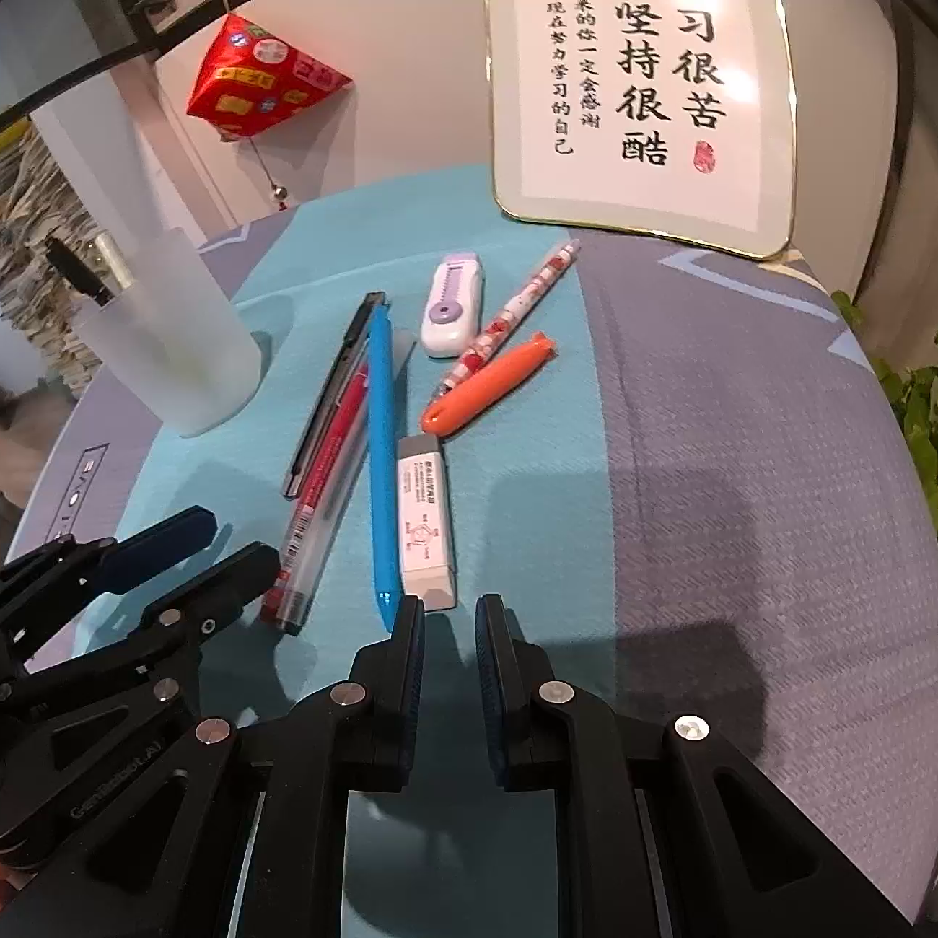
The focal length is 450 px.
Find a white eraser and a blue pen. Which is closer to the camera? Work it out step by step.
White eraser: pixel (425, 532), depth ≈ 14.5 cm
Blue pen: pixel (381, 398), depth ≈ 17.3 cm
Depths: 14.5 < 17.3
Closer: white eraser
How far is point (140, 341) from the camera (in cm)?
16.3
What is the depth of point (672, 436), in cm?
15.2
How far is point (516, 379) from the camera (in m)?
0.176
